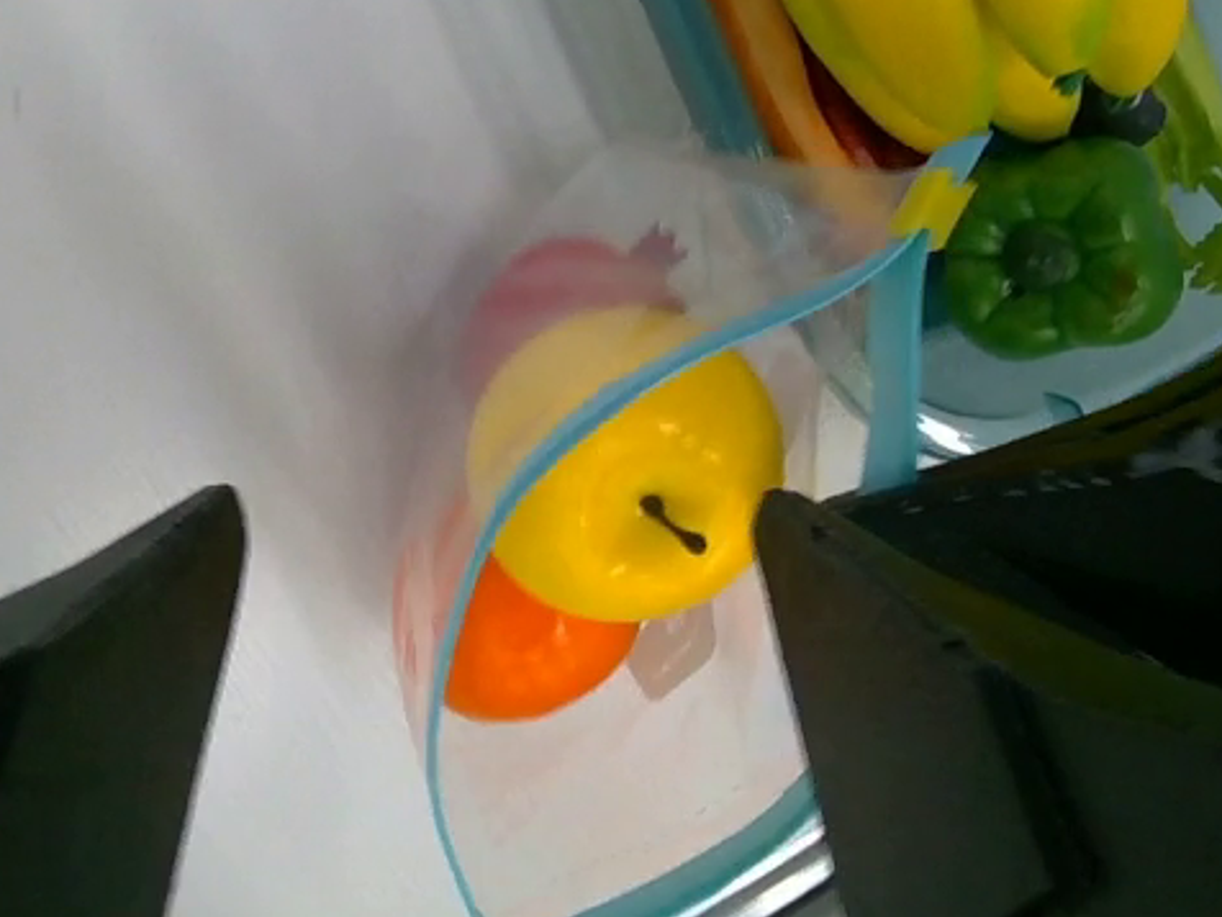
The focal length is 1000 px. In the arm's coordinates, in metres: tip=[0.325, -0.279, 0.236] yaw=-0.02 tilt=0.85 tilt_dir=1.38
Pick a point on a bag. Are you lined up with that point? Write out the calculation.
Bag: pixel (622, 391)
Where the gripper would land if lowered straight down: (396, 411)
Gap right in the image ≈ 0.029 m
Gap up in the image ≈ 0.016 m
Image right, in the arm's axes = (cos(yaw), sin(yaw)) = (cos(-0.02), sin(-0.02)) = (1.000, -0.020)
Image up, in the arm's axes = (-sin(yaw), cos(yaw)) = (0.020, 1.000)
Move = gap right * image right + gap up * image up = 0.029 * (1.000, -0.020) + 0.016 * (0.020, 1.000) = (0.029, 0.015) m
Target = tip + move = (0.325, -0.279) + (0.029, 0.015) = (0.354, -0.264) m
Distance to move = sqrt(0.029^2 + 0.015^2) = 0.033 m
Lined up (within 0.02 m)? 0.033 >= 0.02, so no
